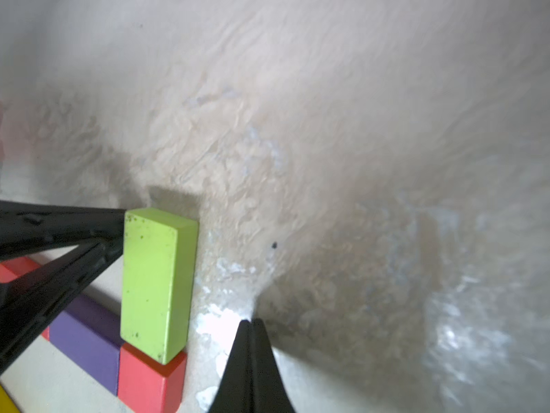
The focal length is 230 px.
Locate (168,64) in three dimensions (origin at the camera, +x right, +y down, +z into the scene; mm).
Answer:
(-47, -59, 98)

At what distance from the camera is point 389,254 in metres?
0.081

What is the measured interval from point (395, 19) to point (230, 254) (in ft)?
0.311

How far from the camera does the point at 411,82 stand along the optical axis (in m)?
0.074

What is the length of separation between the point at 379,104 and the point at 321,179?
0.028 metres

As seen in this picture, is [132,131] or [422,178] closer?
[422,178]

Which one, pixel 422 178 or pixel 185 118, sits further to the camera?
pixel 185 118

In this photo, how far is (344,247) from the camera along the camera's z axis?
0.085 meters

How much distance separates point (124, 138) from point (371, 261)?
4.86 inches

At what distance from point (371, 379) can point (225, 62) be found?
0.406 feet

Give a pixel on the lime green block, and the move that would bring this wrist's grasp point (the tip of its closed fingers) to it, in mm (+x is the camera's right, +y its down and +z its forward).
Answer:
[156,286], offset (-43, -18, 1)

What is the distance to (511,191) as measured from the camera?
0.070 m

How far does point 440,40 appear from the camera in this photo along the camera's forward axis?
0.232 ft

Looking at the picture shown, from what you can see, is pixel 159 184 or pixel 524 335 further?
pixel 159 184

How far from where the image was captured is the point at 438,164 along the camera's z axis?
0.074 m

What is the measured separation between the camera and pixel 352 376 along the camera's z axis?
9.0cm

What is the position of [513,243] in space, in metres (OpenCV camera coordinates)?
(0.066, 0.009, 0.071)

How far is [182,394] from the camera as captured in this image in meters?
0.120
